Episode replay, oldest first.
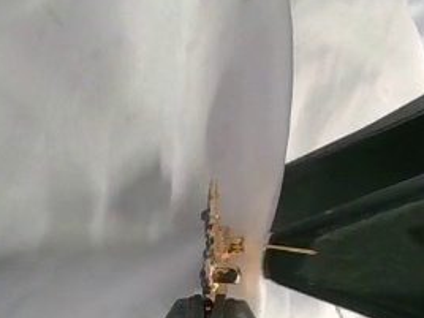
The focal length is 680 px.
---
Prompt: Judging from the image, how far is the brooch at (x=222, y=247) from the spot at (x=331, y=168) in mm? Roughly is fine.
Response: 50 millimeters

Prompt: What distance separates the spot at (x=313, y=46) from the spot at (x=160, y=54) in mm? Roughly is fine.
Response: 121 millimeters

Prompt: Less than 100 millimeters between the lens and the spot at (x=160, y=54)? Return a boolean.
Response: False

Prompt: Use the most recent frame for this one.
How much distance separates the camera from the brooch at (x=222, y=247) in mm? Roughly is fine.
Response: 146 millimeters

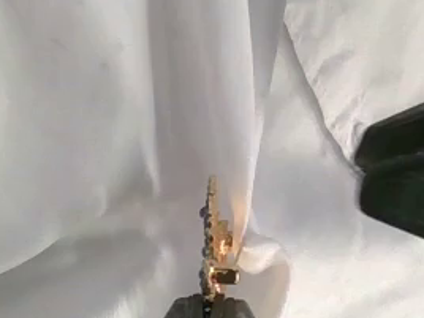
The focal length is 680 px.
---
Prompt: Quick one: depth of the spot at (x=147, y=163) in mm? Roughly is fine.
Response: 185 millimeters

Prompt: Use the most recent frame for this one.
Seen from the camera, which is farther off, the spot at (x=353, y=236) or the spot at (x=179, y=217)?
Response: The spot at (x=353, y=236)

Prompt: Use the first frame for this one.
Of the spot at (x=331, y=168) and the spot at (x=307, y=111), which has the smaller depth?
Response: The spot at (x=331, y=168)

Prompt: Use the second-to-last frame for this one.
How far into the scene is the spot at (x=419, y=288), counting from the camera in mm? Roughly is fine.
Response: 159 millimeters

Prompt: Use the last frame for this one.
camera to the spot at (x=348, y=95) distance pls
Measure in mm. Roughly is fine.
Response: 253 millimeters

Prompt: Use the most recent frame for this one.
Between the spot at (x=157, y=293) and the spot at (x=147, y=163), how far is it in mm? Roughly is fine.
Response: 35 millimeters

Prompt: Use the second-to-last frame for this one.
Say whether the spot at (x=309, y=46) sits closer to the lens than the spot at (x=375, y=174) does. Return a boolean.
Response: False

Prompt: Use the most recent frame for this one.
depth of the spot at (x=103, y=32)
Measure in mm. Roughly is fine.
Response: 173 millimeters

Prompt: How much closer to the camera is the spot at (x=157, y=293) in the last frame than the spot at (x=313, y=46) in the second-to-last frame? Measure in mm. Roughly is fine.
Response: 100 millimeters

